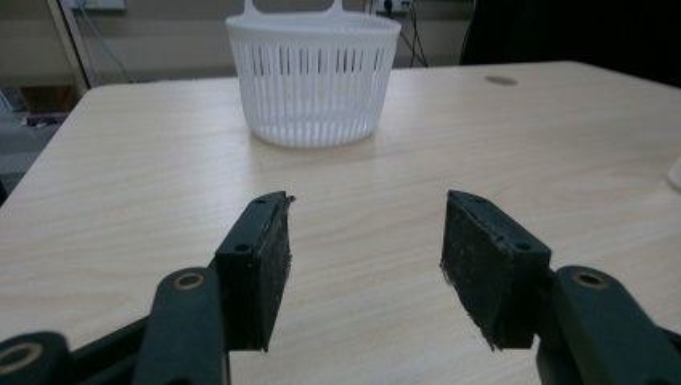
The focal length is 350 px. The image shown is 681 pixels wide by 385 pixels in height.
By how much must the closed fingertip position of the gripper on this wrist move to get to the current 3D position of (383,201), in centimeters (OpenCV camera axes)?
(2.0, -0.2, 13.1)

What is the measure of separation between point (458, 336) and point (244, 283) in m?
0.121

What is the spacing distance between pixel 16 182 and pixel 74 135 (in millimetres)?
1498

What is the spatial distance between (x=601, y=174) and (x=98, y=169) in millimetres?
413

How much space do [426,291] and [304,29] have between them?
188mm

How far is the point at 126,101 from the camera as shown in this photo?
0.376m

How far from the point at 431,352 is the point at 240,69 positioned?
25.0 centimetres

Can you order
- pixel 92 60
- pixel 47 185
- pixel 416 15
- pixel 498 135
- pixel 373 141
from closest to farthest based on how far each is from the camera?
pixel 47 185 < pixel 373 141 < pixel 498 135 < pixel 92 60 < pixel 416 15

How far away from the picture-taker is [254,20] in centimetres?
29.3

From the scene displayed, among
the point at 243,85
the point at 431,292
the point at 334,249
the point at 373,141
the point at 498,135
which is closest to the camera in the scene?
the point at 431,292

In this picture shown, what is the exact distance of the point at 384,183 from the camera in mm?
265

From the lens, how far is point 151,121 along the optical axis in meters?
0.336

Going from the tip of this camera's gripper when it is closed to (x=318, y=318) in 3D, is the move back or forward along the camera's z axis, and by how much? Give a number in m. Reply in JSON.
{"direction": "forward", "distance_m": 0.045}

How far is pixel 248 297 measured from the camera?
0.234ft

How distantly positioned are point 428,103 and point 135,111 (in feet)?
1.097

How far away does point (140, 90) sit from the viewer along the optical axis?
409 mm

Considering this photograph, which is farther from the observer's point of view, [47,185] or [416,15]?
[416,15]

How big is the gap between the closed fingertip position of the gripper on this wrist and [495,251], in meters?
0.046

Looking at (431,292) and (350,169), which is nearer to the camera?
(431,292)

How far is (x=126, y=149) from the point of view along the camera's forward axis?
0.282 m

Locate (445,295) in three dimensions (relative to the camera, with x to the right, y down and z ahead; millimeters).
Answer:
(53, 52, 175)

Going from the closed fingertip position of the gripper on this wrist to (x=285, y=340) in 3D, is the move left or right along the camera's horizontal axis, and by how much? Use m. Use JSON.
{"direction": "left", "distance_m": 0.033}

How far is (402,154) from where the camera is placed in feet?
1.021

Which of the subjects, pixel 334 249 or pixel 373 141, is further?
pixel 373 141

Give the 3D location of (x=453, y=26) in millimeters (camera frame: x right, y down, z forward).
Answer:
(571, -842, 1745)

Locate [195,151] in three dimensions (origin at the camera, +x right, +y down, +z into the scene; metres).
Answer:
(-0.121, -0.035, 0.289)

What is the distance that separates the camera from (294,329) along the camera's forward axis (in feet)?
0.500
